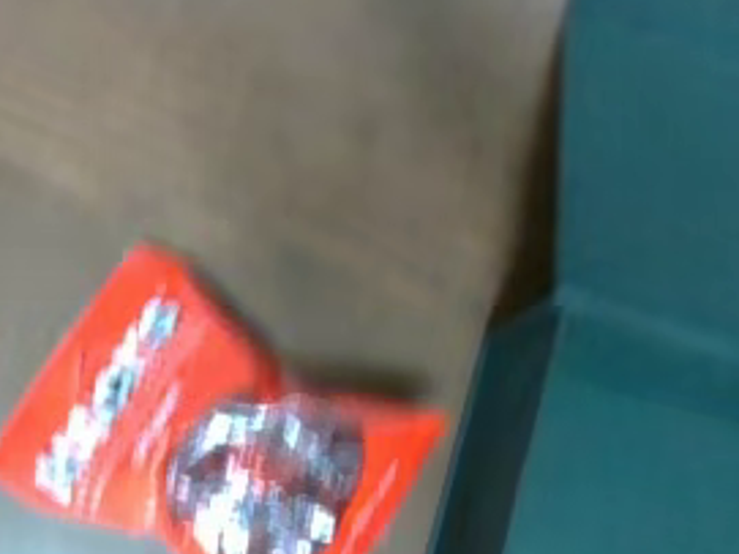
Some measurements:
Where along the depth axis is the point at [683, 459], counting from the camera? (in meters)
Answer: 0.41 m.
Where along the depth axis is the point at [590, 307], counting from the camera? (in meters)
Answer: 0.34 m.
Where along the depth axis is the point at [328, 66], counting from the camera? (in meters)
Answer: 0.43 m.
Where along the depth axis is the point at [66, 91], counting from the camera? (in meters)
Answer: 0.40 m.
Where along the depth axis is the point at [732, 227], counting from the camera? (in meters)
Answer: 0.39 m.
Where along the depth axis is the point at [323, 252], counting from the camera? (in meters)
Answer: 0.41 m.
